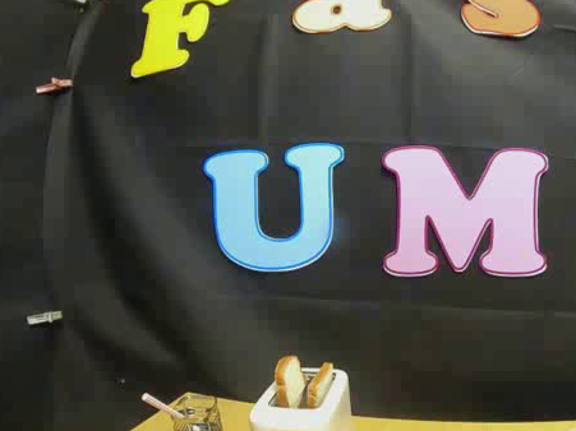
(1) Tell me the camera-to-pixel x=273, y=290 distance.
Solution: That's 875 mm.
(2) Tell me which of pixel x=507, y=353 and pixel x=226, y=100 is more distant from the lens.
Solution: I'd go with pixel x=226, y=100.
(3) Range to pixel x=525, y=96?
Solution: 768 mm, roughly.
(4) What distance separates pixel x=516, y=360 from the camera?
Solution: Maybe 723 mm.
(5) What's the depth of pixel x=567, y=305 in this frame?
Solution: Approximately 705 mm.
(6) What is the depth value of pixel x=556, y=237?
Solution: It's roughly 726 mm from the lens.
